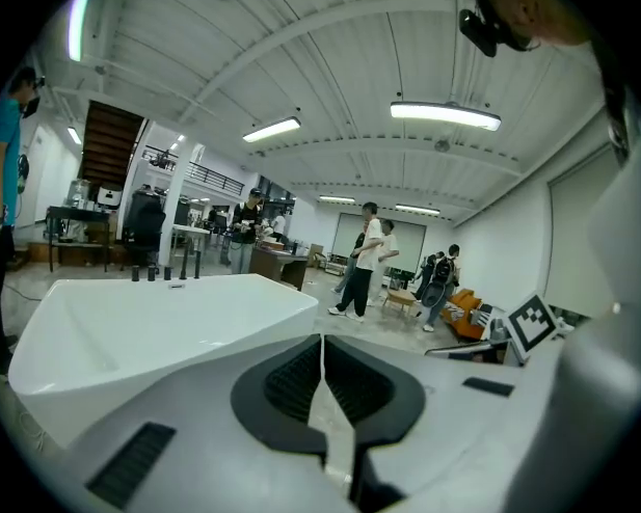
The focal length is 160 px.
The spot at pixel [391, 167] — depth in m? No need to be exact.
Answer: Roughly 3.0 m.
Which sits closer to the camera, the spot at pixel [323, 284] or the spot at pixel [446, 173], in this frame?
Answer: That would be the spot at pixel [446, 173].
what depth is the spot at pixel [306, 152] at
I need it in m. No need to be exact.
Answer: 2.9 m from the camera.
Depth to the spot at pixel [411, 304], please. I need it in m. No need to be exact.
Answer: 2.4 m or so.
Does the spot at pixel [362, 307] lie beyond 0.94 m of the camera? True or false?
Answer: True.
Let me know the depth of the spot at pixel [385, 234]. I need it in m. No need to be exact.
Answer: The depth is 2.9 m.
